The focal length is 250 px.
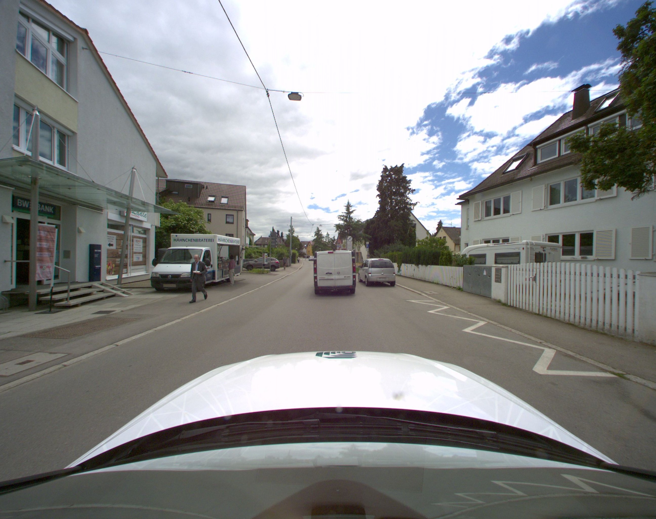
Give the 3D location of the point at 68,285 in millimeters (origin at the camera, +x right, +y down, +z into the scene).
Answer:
(-9314, 950, 8671)

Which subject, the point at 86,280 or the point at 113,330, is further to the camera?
the point at 86,280

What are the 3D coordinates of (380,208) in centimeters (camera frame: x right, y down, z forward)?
(625, -649, 3234)

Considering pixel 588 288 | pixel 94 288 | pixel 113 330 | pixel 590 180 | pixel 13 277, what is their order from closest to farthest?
pixel 590 180 → pixel 113 330 → pixel 588 288 → pixel 13 277 → pixel 94 288

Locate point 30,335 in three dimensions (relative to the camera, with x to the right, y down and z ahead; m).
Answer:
(-6.00, 1.51, 4.88)

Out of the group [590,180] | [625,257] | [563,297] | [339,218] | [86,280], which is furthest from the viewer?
[339,218]

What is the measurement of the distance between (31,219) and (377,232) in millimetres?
29403

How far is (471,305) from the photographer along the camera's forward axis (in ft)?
26.8

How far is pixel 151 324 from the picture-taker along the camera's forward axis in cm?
591

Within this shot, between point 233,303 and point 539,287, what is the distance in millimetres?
9885

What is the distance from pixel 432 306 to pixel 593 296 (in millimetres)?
3654

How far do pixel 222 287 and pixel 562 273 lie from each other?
13.6 metres

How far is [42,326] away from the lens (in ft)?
18.0

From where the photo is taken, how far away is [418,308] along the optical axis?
7680 mm

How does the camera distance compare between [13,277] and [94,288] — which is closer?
[13,277]

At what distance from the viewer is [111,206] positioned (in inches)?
451

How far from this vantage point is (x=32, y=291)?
6.74 meters

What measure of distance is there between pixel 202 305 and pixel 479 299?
32.6ft

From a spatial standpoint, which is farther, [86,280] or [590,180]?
[86,280]

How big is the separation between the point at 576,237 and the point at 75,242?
22.9 m

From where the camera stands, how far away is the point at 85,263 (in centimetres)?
992

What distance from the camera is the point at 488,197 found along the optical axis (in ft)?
59.5

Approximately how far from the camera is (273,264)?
29.6 metres
